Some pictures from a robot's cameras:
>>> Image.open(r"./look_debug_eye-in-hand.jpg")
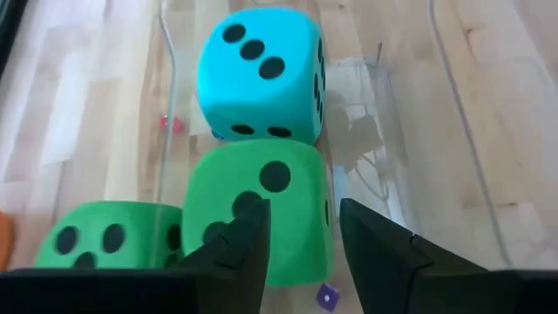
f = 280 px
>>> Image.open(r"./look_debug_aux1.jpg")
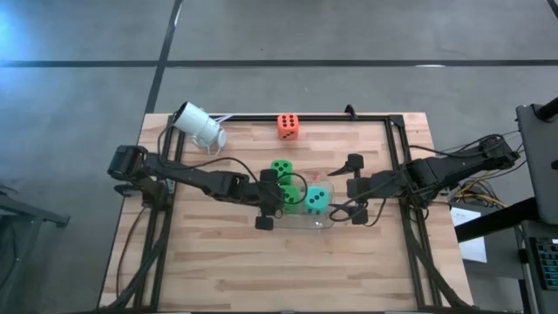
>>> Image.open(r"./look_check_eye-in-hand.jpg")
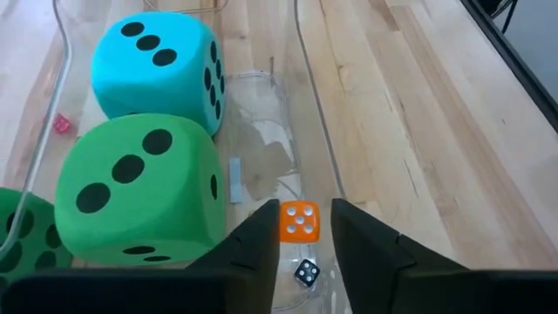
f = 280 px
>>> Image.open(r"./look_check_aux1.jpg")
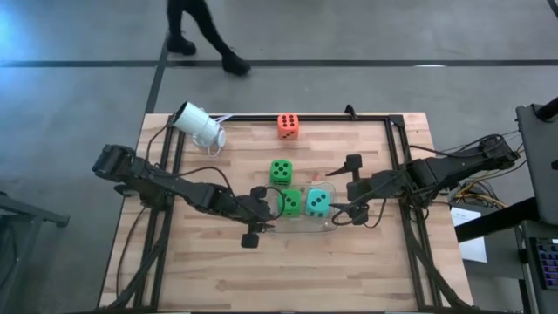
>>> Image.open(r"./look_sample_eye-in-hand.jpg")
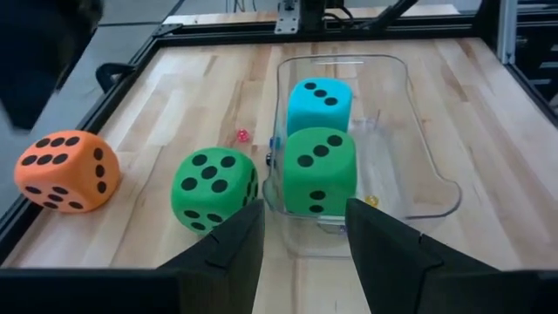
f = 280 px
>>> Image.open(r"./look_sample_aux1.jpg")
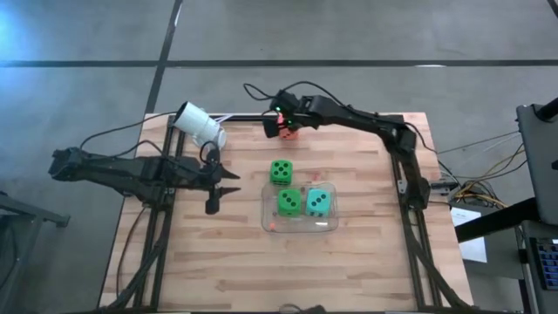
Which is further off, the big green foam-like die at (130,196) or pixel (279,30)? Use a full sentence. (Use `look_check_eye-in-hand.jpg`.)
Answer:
Between the big green foam-like die at (130,196) and pixel (279,30), the one lying at greater depth is pixel (279,30).
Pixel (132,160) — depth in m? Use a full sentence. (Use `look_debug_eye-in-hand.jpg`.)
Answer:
The distance between the camera and pixel (132,160) comes out to 0.277 m.
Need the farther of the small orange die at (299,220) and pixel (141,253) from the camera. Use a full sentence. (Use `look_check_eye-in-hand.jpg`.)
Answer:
Given the small orange die at (299,220) and pixel (141,253), the farther one from the lens is pixel (141,253).
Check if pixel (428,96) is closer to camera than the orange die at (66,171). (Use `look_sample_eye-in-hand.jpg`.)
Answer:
Nope.
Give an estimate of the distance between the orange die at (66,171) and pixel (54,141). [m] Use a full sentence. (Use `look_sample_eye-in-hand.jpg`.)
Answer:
From the orange die at (66,171) to pixel (54,141) it is 0.056 m.
